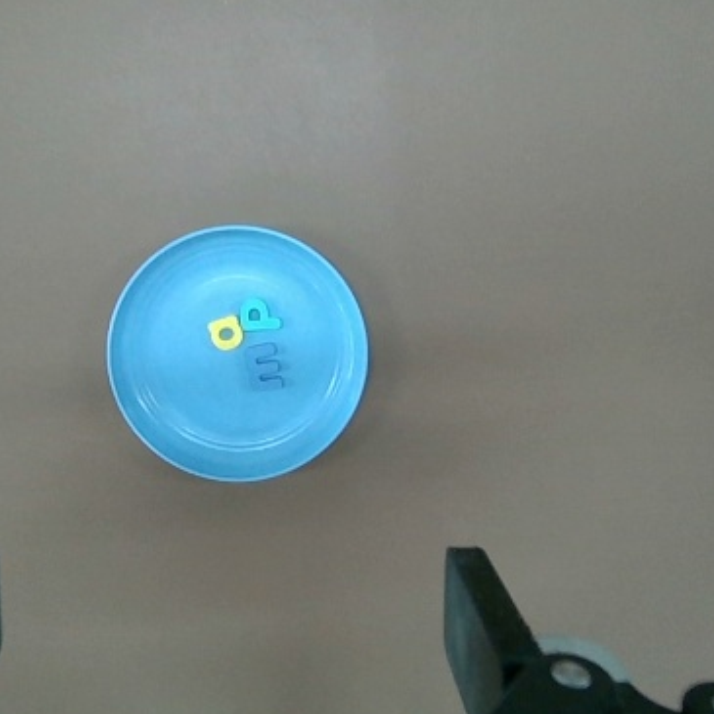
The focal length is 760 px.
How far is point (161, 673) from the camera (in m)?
0.626
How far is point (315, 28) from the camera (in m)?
0.570
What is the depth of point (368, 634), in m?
0.620
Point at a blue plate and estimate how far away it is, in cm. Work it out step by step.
Pixel: (237, 357)
Endpoints: (108, 353), (366, 353)
Span in the image = 366 − 108 = 258 px
Real span ≈ 19.5 cm
Distance = focal length × real span / span in the image = 760 × 19.5 / 258 = 57.4 cm
